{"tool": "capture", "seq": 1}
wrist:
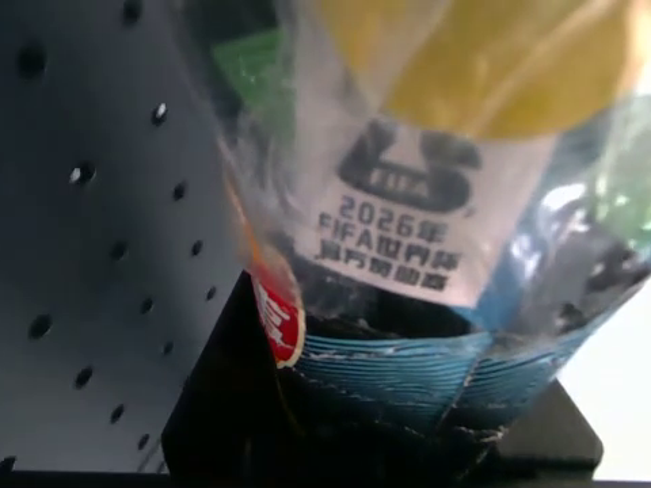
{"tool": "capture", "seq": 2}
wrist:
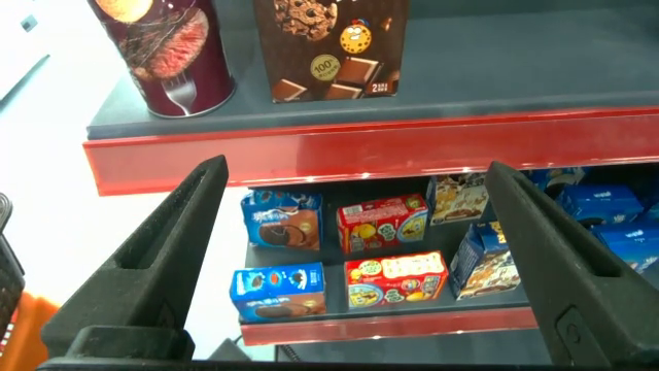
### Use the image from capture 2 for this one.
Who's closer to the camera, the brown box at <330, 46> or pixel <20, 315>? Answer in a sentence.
It looks like the brown box at <330, 46> is nearer.

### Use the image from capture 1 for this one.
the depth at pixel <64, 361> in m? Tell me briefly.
0.104 metres or so.

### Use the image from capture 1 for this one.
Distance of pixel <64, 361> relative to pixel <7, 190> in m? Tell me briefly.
Straight line: 0.046 metres.

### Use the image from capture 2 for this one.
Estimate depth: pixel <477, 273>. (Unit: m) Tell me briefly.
Looks like 0.469 metres.

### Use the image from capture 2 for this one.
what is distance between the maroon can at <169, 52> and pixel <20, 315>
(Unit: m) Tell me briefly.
approx 0.244 metres

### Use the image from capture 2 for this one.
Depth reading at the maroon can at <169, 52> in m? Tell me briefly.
0.198 metres or so.

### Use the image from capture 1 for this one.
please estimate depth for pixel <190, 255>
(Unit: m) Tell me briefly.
0.139 metres or so.

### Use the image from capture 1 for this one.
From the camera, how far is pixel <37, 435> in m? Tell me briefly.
0.103 metres from the camera.

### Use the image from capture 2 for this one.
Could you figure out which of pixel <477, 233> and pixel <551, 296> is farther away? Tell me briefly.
Probably pixel <477, 233>.

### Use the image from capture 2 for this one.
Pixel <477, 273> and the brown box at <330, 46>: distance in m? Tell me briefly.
~0.393 metres

